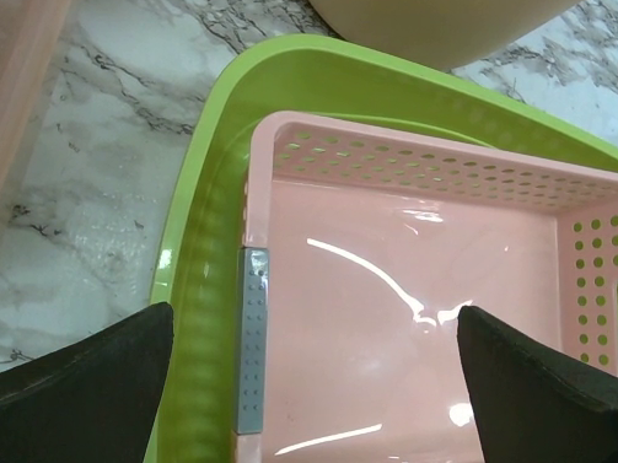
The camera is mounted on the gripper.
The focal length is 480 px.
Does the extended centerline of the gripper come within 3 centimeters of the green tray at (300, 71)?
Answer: yes
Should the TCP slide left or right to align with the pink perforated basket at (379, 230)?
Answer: right
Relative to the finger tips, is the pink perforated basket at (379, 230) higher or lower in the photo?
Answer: higher
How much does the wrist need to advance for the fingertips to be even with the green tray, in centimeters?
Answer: 15.2
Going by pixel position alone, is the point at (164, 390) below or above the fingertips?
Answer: below
